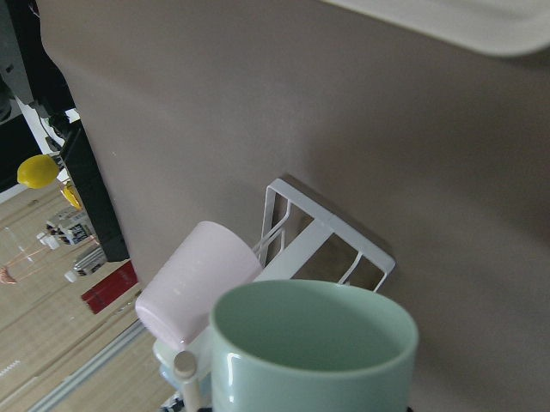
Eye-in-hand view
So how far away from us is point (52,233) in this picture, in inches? 36.5
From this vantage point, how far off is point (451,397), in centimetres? 39.1
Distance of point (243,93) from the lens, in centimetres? 33.5
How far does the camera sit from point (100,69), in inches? 19.1
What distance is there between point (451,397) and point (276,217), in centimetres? 24.7
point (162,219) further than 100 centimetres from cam nope
